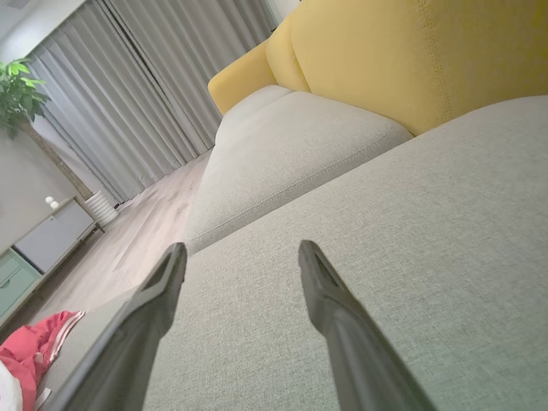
What depth does the camera see the grey sofa cushion at <444, 240> at? A rough figure will do. Tell me briefly. Somewhere near 24cm.
Which one is less deep in the scene, point <393, 274> or point <52, 68>? Answer in a sentence. I'd say point <393, 274>.
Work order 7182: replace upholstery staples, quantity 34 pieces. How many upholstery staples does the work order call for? The work order calls for 34 pieces.
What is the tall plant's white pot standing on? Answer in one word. Floor
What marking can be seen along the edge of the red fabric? The red fabric has white stripes along its edge.
200cm: is point <140, 92> farther than that from the camera? (Y/N) Y.
Looking at this photo, what's the depth of point <499, 111>? A rough figure will do. Tell me briefly. Roughly 40cm.
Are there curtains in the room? Yes, there are long curtains hanging at the back of the room.
